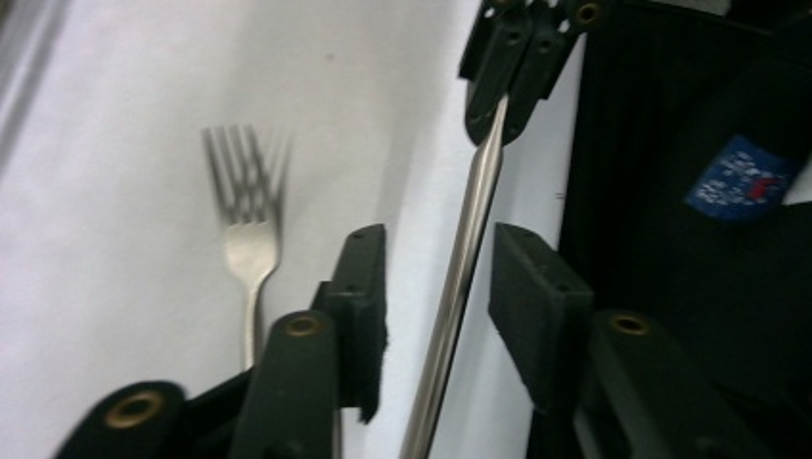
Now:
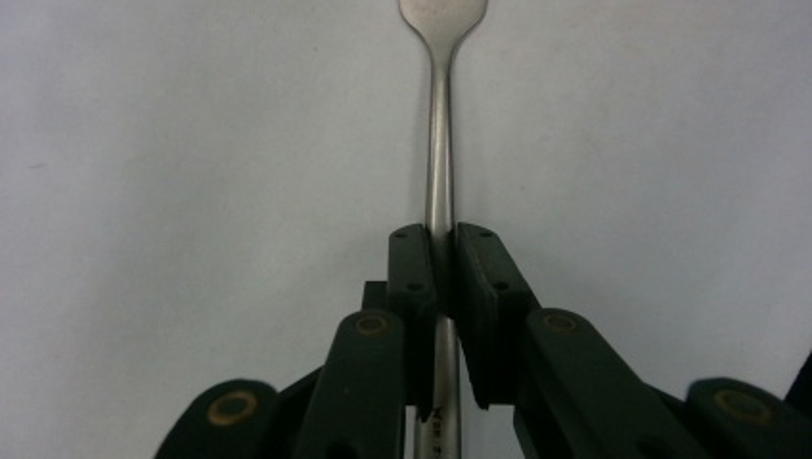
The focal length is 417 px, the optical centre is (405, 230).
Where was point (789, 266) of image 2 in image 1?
[498, 367]
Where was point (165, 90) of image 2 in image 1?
[71, 344]
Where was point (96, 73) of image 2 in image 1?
[20, 343]
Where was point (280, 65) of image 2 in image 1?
[148, 312]
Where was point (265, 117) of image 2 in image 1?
[141, 347]
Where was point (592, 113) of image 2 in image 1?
hidden
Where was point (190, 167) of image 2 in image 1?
[91, 393]
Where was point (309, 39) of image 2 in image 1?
[165, 291]
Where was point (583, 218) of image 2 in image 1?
hidden
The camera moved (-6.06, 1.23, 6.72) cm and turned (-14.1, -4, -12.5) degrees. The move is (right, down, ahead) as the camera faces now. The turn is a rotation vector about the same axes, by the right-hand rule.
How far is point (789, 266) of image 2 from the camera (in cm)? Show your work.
In image 1: (498, 367)
Lens distortion: small
Corrected for the turn = (498, 367) rotated by (14.1, 4, 12.5) degrees = (503, 281)
Parallax in x = 503 − 789 = -286 px
Pixels from centre = 503 − 405 = 98 px
Depth = (focal length × move right − pixels from centre × move ahead) / parallax = (417 × (-6.06) − 98 × 6.72) / (-286) = (-2527.02 − 658.56) / (-286) = -3185.58 / (-286) = 11.1 cm
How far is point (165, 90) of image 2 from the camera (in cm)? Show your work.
In image 1: (71, 344)
Lens distortion: small
Corrected for the turn = (71, 344) rotated by (14.1, 4, 12.5) degrees = (116, 170)
Parallax in y = 170 − 90 = 80 px
Pixels from centre = 170 − 230 = -60 px
Depth = (focal length × move down − pixels from centre × move ahead) / parallax = (417 × 1.23 − (-60) × 6.72) / 80 = (512.91 − (-403.2)) / 80 = 916.11 / 80 = 11.5 cm
